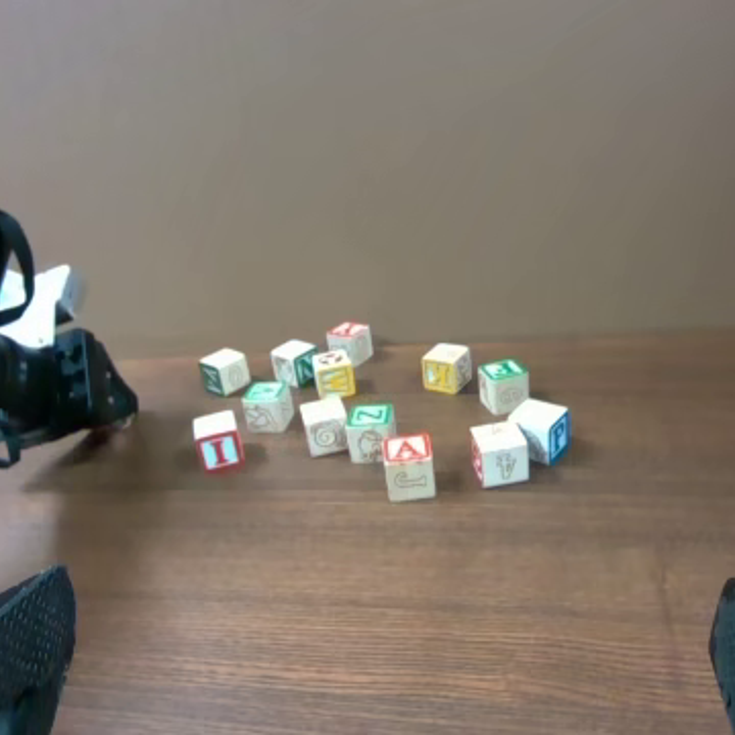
### A person facing toward the camera: which side of the plain whitish cube at pixel column 503, row 462 is the green-faced cube at pixel column 370, row 425 on for them, left or right? Format: JSON
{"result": "right"}

### If the arm was aimed at the green-faced cube at pixel column 370, row 425 but stopped at the plain whitish cube at pixel column 503, row 462, on which side of its target did it miss, right or left? Format: JSON
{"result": "right"}

### In standard image coordinates, is the x value of the stray cube at pixel column 544, row 419 greater than half the image width? Format: JSON
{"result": "yes"}

### In a 1x2 grid whose cells are indexed by increasing x, which cell contains the stray cube at pixel column 544, row 419, column 1 or column 0? Format: JSON
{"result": "column 1"}

